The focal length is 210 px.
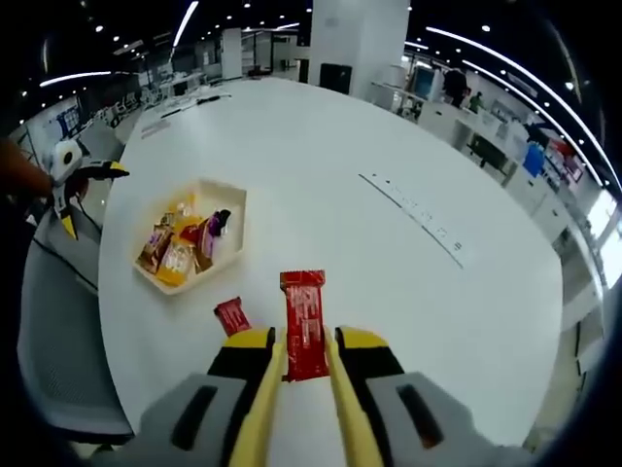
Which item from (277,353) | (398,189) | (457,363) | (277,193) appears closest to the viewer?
(277,353)

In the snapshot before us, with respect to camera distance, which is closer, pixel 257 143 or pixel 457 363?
pixel 457 363

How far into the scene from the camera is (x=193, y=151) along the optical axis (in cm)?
47.2

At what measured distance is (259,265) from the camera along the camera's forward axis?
10.75 inches

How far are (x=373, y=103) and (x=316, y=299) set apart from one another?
3139 mm

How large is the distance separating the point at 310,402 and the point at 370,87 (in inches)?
123.36

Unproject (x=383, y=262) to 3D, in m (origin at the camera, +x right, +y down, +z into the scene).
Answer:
(0.112, 0.034, 0.288)

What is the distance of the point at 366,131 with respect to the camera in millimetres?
597

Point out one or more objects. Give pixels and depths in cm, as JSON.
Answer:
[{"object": "red snack bar", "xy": [304, 321], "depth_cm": 13.4}, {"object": "thin strip", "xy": [413, 208], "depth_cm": 36.7}]

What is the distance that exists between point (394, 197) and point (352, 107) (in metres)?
0.67

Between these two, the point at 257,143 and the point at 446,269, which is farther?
the point at 257,143

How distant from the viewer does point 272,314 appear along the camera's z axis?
23.2 cm

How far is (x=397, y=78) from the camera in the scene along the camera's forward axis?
1.72 meters

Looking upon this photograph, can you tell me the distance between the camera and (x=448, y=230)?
0.34 m

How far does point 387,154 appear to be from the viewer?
1.654 ft

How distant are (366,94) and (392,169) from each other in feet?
8.64

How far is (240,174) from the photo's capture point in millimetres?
400

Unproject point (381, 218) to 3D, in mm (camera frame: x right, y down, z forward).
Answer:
(130, -36, 343)
